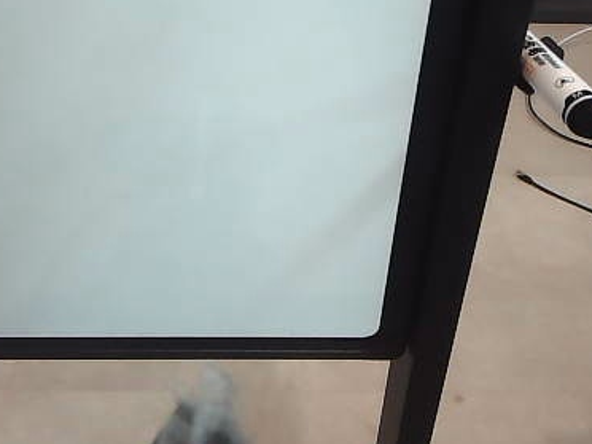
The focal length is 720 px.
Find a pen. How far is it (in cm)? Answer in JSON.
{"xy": [567, 88], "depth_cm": 26.3}
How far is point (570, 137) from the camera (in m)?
1.902
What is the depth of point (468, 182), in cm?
32.4
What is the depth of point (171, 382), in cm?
123.3
